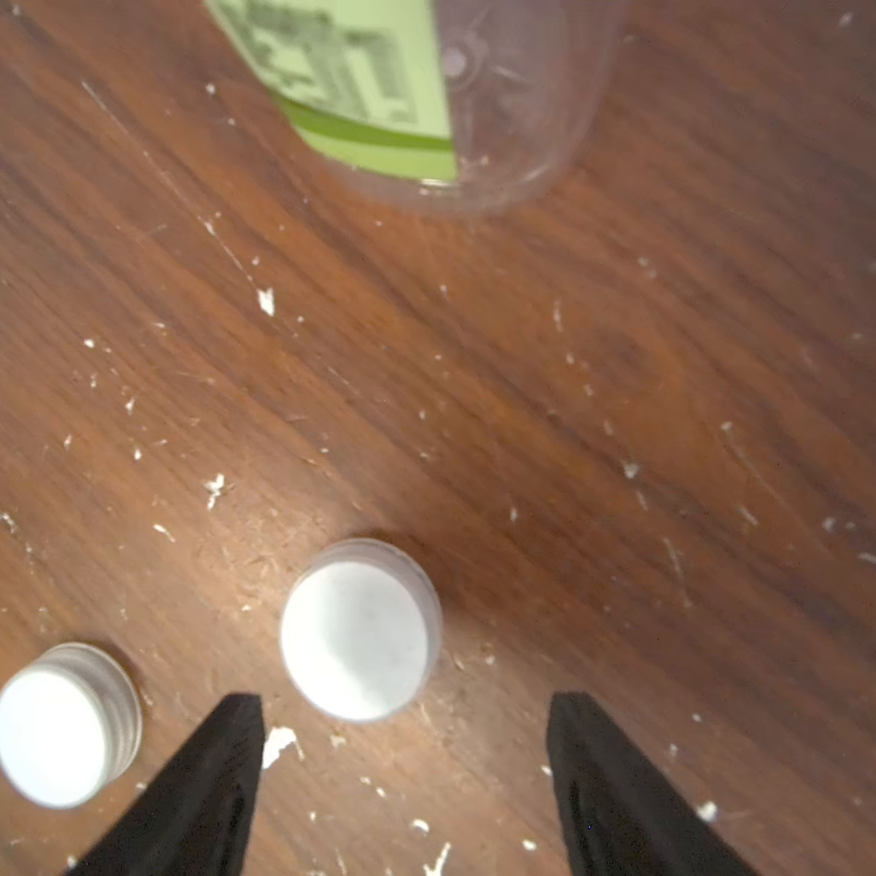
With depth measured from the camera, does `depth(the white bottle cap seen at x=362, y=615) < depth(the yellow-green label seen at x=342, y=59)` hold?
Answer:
No.
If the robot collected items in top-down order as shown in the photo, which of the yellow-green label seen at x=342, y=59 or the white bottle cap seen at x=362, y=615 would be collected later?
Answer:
The white bottle cap.
